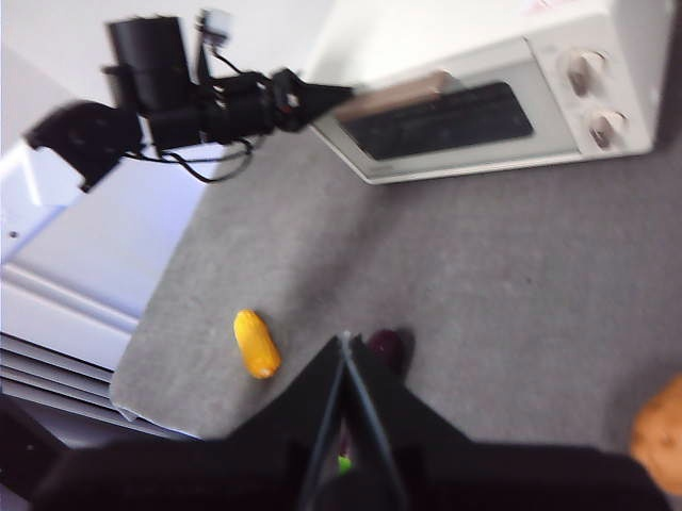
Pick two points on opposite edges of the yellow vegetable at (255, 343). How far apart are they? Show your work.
Physical size ≈ 4.4 cm
Edges: (241, 350), (270, 337)
Size in the image = √((270 - 241)² + (350 - 337)²) = 32 px
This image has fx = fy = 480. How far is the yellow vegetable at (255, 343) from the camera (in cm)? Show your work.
Distance from the camera = focal length · physical size / size in the image = 480 · 4.4 / 32 = 66.0 cm
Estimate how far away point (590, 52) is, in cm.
39.2
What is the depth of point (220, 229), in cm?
96.2
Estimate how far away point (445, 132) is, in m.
0.556
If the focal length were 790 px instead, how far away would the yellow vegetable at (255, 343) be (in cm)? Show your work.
Distance from the camera = focal length · physical size / size in the image = 790 · 4.4 / 32 = 108.6 cm
